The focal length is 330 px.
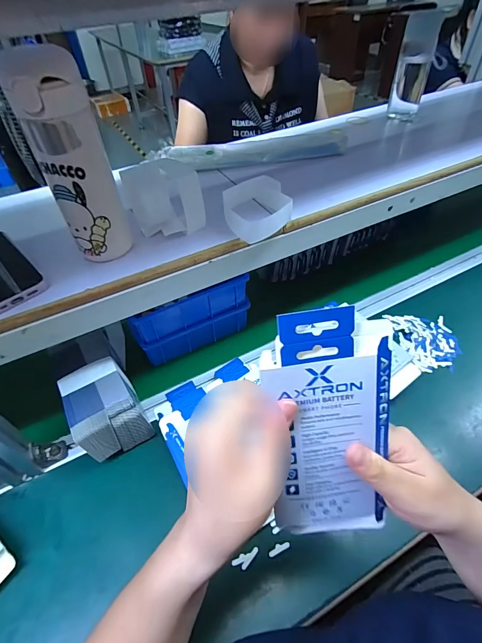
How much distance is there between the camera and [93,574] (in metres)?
0.401

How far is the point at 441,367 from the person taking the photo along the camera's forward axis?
21.44 inches

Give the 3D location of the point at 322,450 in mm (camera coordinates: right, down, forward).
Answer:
(59, 92, 240)

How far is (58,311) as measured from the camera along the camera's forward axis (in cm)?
36.4

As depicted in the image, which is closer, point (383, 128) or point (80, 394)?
point (80, 394)

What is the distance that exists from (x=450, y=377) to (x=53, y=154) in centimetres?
60.7

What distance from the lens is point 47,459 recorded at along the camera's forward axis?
0.468 m

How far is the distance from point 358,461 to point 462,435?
0.365 meters

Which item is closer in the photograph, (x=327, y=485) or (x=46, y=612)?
(x=327, y=485)

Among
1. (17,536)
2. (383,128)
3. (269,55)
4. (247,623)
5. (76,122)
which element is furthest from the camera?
(269,55)

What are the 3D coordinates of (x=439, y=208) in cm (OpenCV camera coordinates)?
(76.6, -43.6, 129.2)

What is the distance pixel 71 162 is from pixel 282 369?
274 millimetres

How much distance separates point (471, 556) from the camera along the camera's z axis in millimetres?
258

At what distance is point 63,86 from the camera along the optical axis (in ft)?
0.909

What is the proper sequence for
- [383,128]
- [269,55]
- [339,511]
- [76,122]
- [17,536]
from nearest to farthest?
1. [339,511]
2. [76,122]
3. [17,536]
4. [383,128]
5. [269,55]

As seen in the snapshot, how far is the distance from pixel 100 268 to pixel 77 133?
0.144m

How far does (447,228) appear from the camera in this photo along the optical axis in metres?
1.312

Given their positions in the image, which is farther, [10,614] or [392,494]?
[10,614]

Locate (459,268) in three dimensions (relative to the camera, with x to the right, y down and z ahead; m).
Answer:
(0.464, -0.113, 0.710)

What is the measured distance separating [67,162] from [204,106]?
74.5 centimetres

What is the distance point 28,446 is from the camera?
1.475 feet

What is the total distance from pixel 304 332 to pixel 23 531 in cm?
45.7

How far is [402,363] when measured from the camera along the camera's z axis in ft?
1.586
